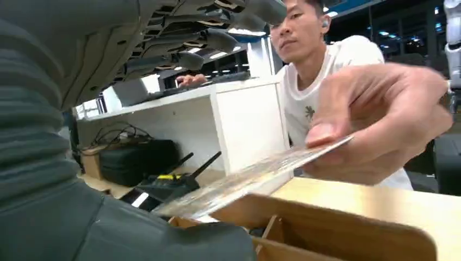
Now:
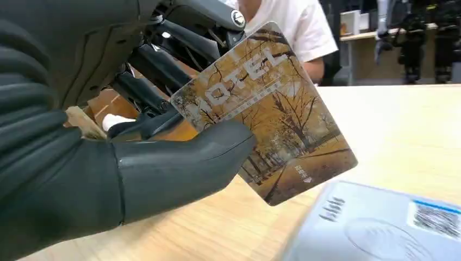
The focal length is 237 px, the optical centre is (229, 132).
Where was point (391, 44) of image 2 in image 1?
out of view
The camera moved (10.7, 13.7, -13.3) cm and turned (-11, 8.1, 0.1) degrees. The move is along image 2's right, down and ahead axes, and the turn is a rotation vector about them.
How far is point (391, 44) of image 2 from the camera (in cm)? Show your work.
In image 1: out of view, so can't triangulate
Depth ≈ 177.5 cm
